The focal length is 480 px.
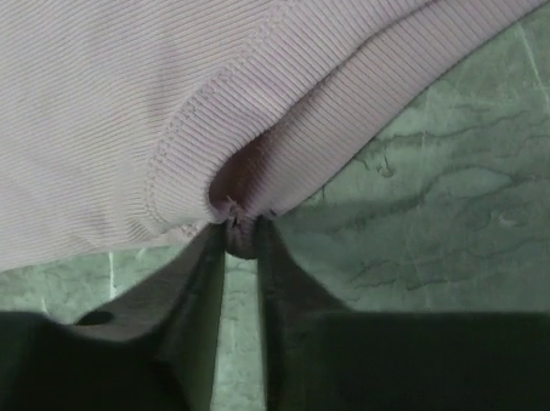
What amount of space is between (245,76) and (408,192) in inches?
2.17

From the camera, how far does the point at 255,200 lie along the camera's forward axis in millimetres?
149

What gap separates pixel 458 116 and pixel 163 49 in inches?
3.45

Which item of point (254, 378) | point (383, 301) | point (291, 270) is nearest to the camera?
point (291, 270)

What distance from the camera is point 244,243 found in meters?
0.154

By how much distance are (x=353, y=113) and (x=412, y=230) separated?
37mm

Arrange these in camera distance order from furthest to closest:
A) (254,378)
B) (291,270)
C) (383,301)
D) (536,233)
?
(254,378) > (383,301) > (536,233) > (291,270)

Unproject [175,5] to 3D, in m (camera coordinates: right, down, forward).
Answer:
(-0.029, -0.059, 0.136)

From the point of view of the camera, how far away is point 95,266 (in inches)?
7.46

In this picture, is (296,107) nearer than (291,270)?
No

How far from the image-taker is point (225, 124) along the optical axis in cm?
13.6

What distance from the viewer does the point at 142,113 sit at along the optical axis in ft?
0.505

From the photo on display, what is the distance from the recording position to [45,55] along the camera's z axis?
0.524ft

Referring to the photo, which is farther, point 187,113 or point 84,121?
point 84,121

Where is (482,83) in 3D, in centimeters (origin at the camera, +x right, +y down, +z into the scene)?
(5.1, -3.0, 11.6)

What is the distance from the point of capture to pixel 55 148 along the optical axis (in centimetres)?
17.3

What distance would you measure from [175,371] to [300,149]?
0.082 meters

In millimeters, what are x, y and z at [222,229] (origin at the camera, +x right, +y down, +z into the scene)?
(-15, 7, 141)

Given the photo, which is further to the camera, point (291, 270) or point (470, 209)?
point (470, 209)

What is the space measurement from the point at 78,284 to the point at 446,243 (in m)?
0.145

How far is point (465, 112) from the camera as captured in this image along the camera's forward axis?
12.0cm

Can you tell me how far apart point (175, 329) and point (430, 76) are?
8.8 centimetres

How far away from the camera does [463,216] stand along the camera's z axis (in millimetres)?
130
